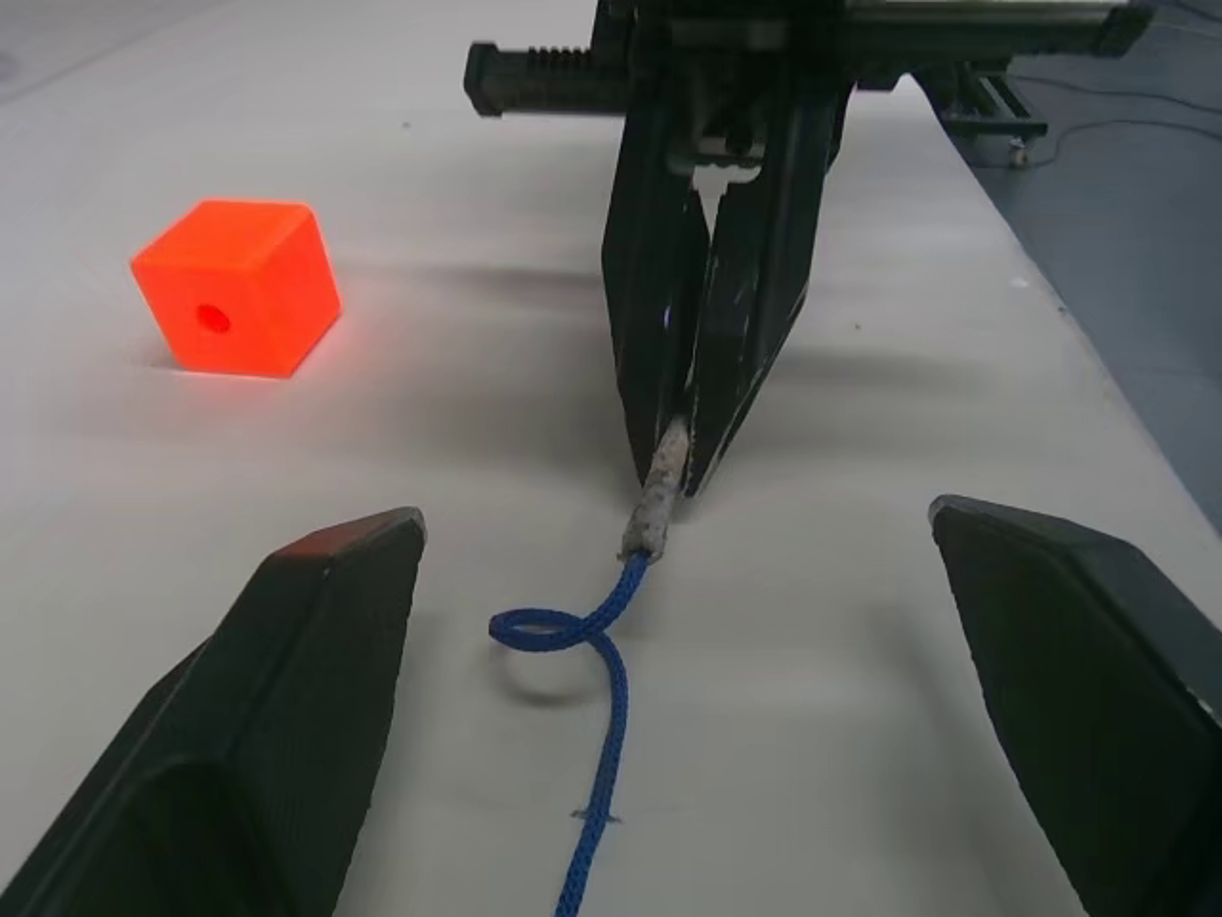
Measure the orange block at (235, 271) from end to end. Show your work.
Real span ≈ 3.9 cm
Endpoints: (235, 201), (235, 371)
Span in the image = 371 − 201 = 170 px
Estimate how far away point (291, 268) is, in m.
0.164
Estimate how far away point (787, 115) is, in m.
0.122
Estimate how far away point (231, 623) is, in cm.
6.5
